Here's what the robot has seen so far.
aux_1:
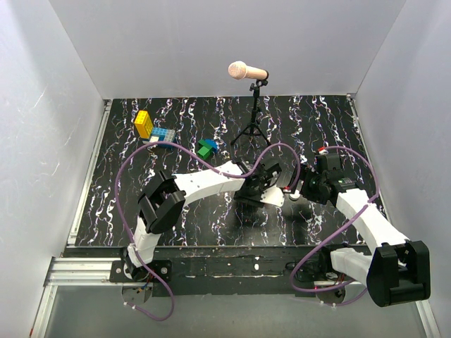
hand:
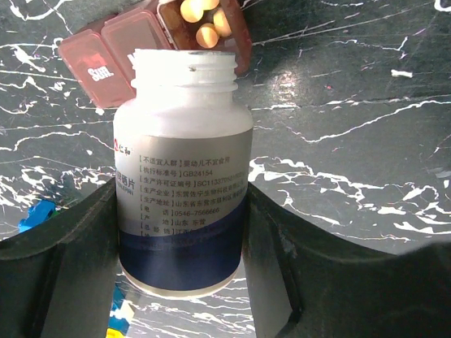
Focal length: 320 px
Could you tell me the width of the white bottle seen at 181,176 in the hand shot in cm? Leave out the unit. 4.6
